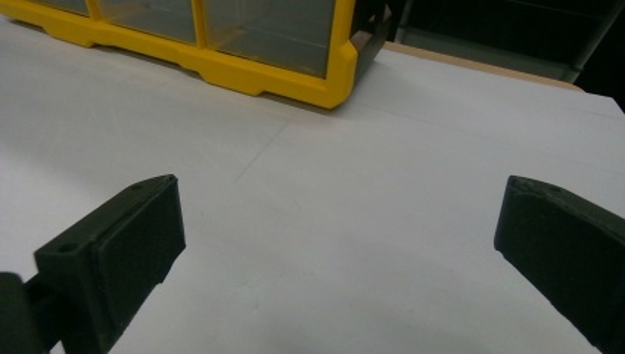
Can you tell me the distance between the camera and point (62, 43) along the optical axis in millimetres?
318

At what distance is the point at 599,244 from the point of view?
66mm

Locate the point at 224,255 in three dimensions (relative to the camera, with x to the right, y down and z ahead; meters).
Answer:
(-0.042, 0.039, 0.156)

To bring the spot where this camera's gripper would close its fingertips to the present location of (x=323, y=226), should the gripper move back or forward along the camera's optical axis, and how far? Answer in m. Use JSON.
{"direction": "forward", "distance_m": 0.062}

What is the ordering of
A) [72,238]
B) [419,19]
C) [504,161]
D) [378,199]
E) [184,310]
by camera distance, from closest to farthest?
[72,238]
[184,310]
[378,199]
[504,161]
[419,19]

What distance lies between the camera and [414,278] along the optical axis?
15.6 cm

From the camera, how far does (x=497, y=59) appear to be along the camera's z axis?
54.73 inches

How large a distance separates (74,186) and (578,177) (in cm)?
32.8

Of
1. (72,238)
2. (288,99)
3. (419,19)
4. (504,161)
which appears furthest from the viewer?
(419,19)

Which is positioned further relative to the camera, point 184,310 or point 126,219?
point 184,310

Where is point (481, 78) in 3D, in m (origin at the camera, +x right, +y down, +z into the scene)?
(0.182, -0.105, 0.342)

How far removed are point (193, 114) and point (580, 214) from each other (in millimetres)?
237

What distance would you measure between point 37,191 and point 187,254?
0.324 ft

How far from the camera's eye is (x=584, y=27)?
1.192m

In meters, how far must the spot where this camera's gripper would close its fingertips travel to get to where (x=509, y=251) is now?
0.054

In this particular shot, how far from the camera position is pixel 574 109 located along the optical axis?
1.000 ft

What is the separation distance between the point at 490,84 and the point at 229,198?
0.976ft

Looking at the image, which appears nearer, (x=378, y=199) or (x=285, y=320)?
(x=285, y=320)

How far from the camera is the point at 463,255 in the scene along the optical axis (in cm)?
16.8

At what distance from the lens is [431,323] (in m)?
0.139

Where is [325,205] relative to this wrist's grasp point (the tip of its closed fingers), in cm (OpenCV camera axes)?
(-0.1, 1.0, 7.4)

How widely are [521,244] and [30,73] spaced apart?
364 mm

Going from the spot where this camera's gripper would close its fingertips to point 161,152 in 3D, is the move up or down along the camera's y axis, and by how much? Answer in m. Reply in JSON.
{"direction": "up", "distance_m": 0.022}

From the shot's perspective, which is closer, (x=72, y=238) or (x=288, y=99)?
(x=72, y=238)

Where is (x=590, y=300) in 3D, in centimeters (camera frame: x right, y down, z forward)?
(5.9, 2.6, 6.8)

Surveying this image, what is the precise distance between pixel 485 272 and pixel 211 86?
9.74 inches

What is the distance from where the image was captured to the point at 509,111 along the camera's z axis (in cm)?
29.2
